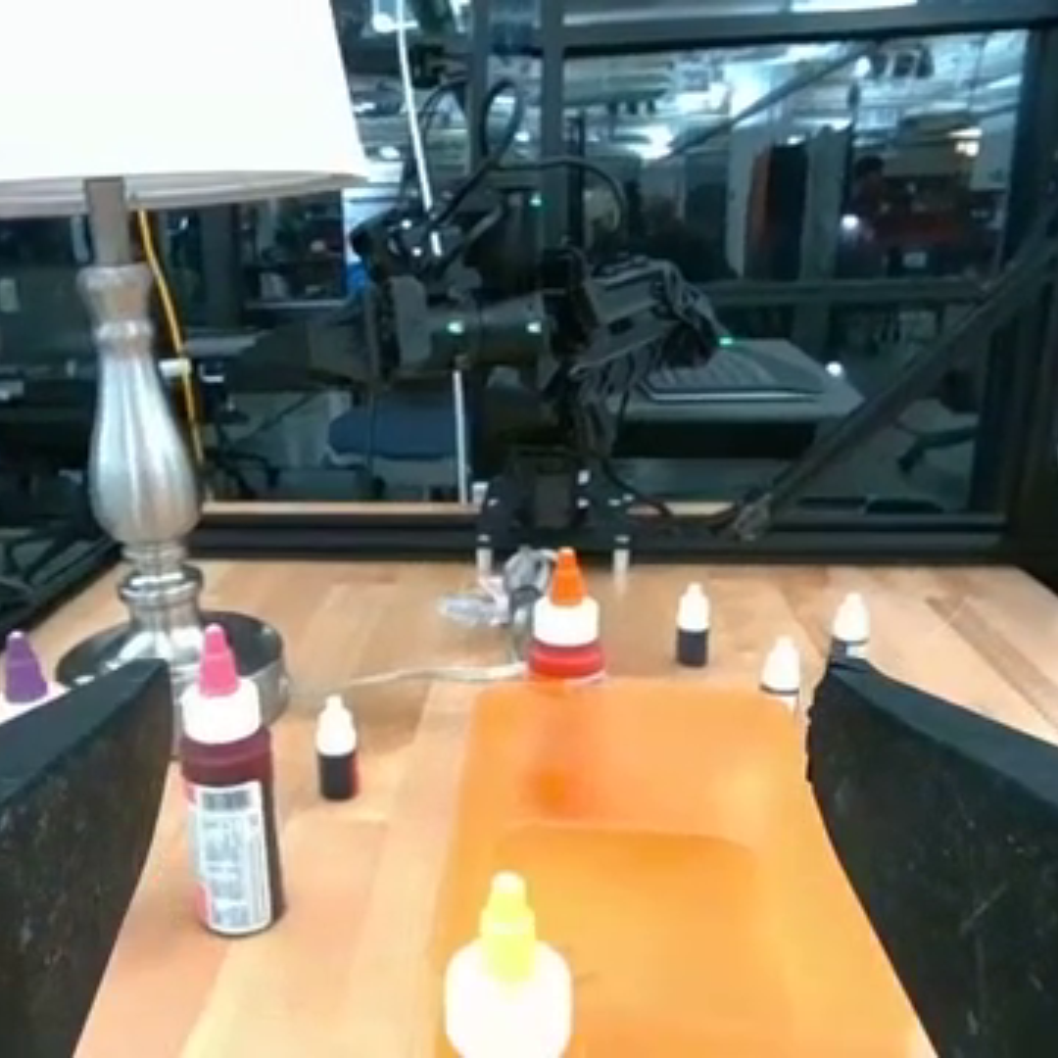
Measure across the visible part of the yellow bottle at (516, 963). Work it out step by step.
Actual size ≈ 2.6 cm
Edges: (448, 963), (568, 963)
Size in pixels = 568 - 448 = 120 px
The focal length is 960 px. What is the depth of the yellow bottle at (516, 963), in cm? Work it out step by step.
Depth = focal length × actual size / size in pixels = 960 × 2.6 / 120 = 20.8 cm
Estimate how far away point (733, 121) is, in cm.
201.5
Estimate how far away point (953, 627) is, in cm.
61.2
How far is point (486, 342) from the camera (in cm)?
63.7
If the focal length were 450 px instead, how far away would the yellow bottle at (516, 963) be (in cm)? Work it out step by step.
Depth = focal length × actual size / size in pixels = 450 × 2.6 / 120 = 9.8 cm
